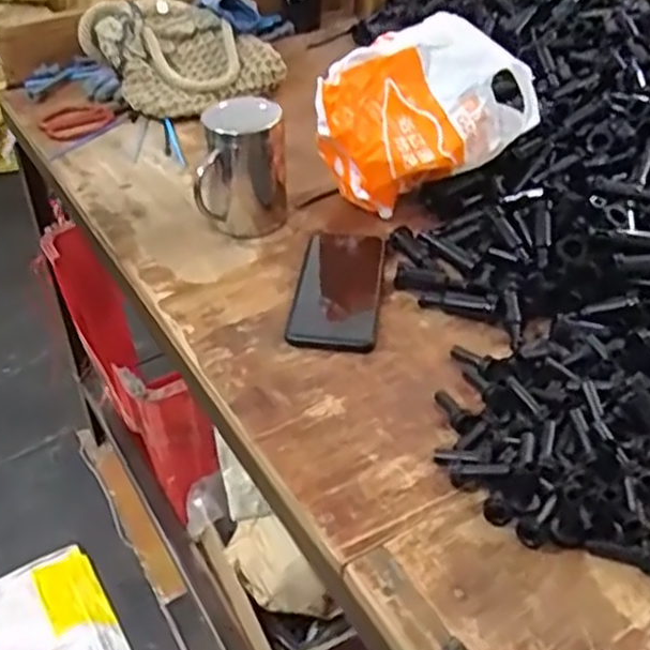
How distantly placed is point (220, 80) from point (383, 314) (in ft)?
1.61

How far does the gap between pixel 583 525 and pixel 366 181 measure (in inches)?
14.37

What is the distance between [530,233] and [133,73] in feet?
1.82

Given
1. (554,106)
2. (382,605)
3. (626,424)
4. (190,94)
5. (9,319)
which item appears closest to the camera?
(382,605)

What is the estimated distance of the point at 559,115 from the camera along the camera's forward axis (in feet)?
2.65

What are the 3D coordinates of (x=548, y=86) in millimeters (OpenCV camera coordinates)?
(256, -274, 862)

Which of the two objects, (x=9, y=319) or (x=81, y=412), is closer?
(x=81, y=412)

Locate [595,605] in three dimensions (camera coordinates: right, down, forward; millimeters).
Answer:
(153, 159, 457)

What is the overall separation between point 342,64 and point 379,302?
22.1 centimetres

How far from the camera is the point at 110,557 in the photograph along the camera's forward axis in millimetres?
1356

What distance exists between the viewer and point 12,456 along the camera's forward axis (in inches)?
54.93

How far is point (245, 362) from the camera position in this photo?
604 millimetres

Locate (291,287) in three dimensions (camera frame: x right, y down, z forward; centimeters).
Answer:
(-3.0, -3.4, 67.6)

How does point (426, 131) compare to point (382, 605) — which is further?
point (426, 131)

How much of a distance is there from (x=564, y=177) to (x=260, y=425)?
1.309ft

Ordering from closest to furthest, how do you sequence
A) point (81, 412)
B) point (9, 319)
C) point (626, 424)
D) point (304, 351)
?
point (626, 424) < point (304, 351) < point (81, 412) < point (9, 319)

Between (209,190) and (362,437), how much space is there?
30.3 cm

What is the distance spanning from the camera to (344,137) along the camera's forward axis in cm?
67.3

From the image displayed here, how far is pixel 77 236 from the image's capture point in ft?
3.54

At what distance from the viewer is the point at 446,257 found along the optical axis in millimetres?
705

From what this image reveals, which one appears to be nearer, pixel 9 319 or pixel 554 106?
pixel 554 106

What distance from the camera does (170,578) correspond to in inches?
49.71

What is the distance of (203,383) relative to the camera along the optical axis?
590mm
